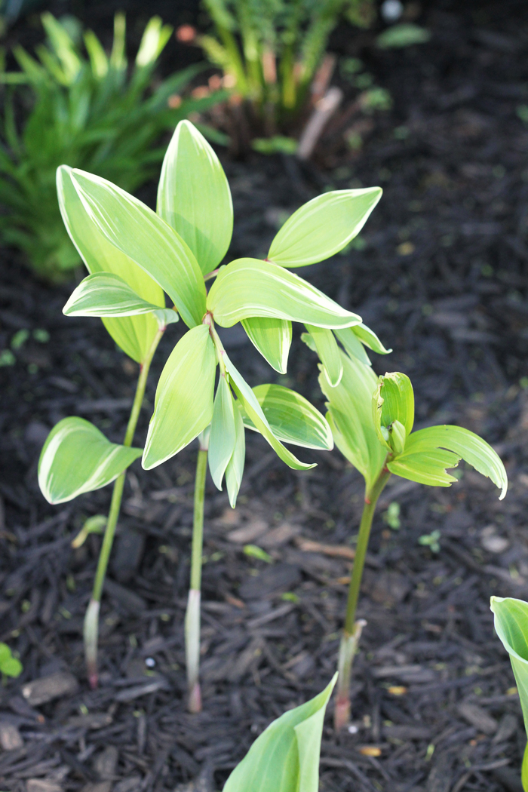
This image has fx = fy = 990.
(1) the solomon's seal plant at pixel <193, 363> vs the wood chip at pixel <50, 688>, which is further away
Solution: Comparing the solomon's seal plant at pixel <193, 363> with the wood chip at pixel <50, 688>, the object at greater depth is the wood chip.
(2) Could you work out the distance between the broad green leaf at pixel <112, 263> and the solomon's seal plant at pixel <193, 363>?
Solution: The distance from the broad green leaf at pixel <112, 263> to the solomon's seal plant at pixel <193, 363> is 9.4 cm.
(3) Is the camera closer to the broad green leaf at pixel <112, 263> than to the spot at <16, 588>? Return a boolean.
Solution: true
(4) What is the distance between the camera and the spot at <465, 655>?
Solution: The camera is separated from the spot at <465, 655> by 67.1 cm.
